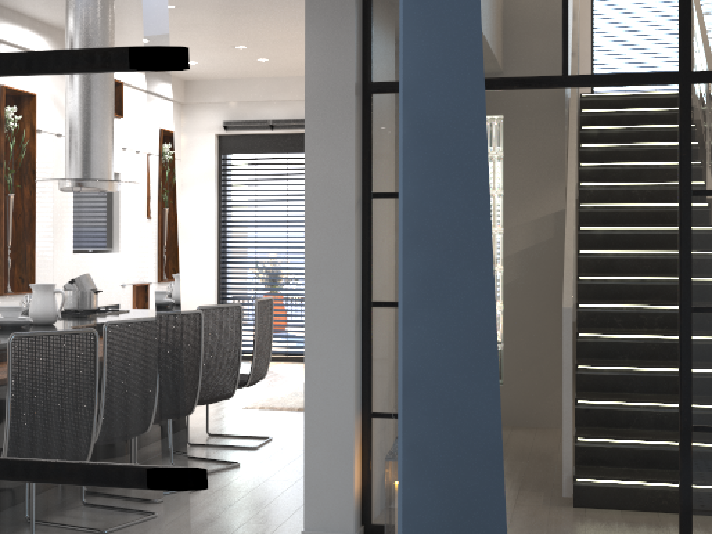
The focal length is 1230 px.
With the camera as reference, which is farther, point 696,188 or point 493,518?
point 696,188

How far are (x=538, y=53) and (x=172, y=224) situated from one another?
175 inches

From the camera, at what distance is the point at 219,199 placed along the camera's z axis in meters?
14.6

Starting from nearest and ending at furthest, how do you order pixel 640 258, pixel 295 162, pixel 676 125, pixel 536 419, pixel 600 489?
pixel 600 489
pixel 640 258
pixel 536 419
pixel 676 125
pixel 295 162

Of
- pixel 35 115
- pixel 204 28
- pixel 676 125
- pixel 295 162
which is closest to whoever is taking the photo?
pixel 35 115

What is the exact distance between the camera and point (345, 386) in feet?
18.7

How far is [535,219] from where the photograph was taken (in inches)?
375

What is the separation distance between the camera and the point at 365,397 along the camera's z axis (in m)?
5.87

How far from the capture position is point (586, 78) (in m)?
5.66

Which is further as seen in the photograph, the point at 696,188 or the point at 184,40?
the point at 184,40

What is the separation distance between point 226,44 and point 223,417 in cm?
400

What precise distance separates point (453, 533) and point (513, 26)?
4469 mm

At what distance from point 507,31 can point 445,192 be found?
14.3ft

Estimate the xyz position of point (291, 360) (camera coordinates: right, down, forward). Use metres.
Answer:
(-0.76, 1.10, 14.49)

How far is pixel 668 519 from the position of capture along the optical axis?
6.43 m

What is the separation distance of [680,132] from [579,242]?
338cm

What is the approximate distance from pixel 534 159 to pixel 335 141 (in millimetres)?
4095

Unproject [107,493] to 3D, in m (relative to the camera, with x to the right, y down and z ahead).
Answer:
(-0.31, 0.28, 1.50)

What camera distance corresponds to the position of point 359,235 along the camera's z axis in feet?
19.0

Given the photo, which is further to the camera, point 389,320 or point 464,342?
point 389,320

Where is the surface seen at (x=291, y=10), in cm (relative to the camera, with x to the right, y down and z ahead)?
(-54, -215, 1021)

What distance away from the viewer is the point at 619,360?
25.5ft

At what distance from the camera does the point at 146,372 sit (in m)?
1.49
